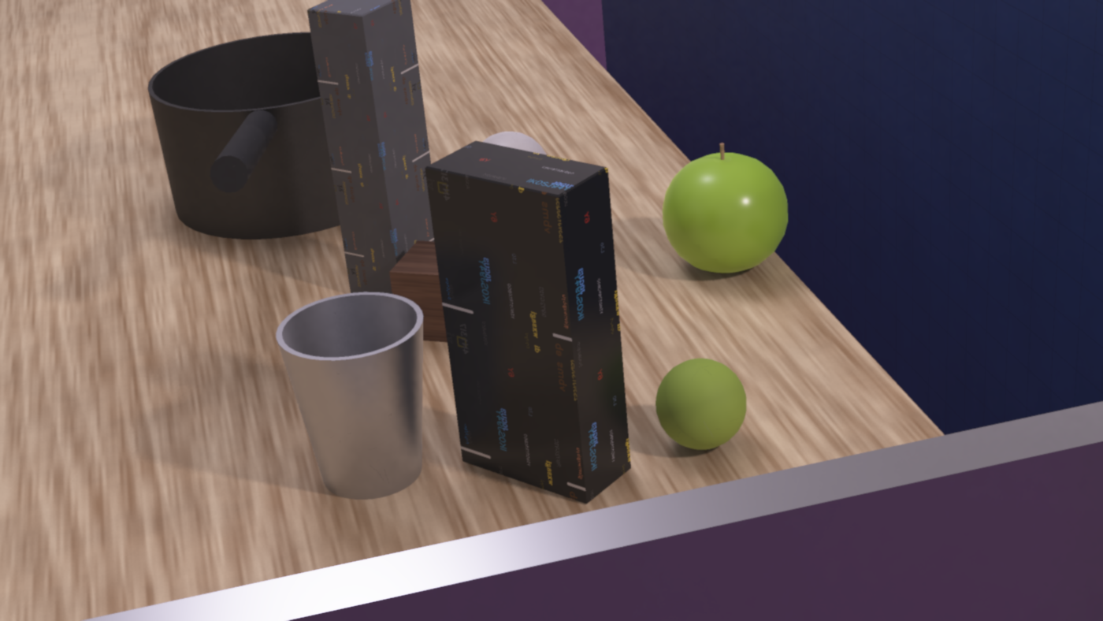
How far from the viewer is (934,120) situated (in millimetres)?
1596

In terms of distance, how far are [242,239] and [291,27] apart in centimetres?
49.6

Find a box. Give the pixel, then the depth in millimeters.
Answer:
(373,132), 1036 millimeters

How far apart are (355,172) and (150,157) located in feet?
1.200

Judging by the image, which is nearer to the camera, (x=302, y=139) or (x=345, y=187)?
(x=345, y=187)

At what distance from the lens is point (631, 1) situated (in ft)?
8.378

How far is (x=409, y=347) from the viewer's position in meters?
0.856

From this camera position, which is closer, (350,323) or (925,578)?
(925,578)

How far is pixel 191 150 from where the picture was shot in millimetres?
1184

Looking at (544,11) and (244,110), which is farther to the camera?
(544,11)

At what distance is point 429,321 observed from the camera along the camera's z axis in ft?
3.392

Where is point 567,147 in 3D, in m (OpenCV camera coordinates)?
(0.012, -0.123, 1.305)

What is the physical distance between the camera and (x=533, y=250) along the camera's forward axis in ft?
2.672

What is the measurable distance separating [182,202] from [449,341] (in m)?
0.413

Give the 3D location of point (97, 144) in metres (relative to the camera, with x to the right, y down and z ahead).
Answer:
(-0.368, -0.134, 1.401)

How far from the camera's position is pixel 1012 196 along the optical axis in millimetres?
1472

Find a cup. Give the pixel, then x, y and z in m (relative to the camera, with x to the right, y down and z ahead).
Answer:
(359, 391), at (-0.094, 0.040, 0.850)

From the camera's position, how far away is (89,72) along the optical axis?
5.173 feet

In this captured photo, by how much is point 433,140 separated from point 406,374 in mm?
509
